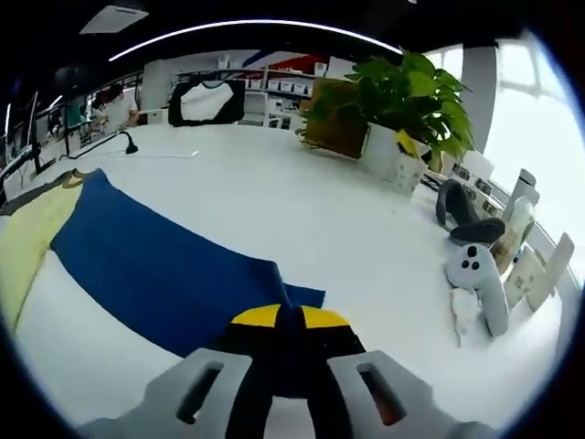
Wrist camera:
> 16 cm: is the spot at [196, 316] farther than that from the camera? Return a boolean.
false
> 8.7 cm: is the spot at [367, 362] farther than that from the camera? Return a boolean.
false
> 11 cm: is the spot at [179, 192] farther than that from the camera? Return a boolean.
true
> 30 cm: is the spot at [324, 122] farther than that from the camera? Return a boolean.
true
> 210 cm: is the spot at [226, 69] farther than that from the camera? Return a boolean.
true
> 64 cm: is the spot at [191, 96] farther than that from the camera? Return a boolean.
true
